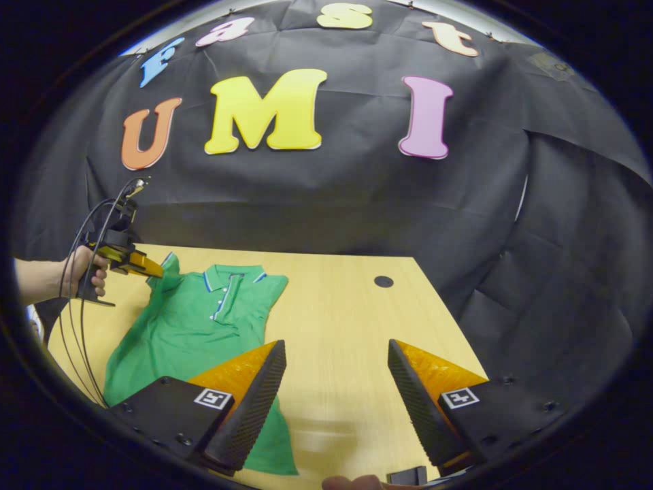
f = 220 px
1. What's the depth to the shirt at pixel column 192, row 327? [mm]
361
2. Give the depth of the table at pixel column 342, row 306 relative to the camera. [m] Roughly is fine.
0.47
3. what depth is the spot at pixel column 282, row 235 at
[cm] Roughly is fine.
67
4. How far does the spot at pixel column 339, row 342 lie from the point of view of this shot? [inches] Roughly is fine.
15
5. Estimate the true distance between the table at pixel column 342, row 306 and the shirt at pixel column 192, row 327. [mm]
336
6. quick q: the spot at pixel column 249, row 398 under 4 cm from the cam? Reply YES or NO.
NO
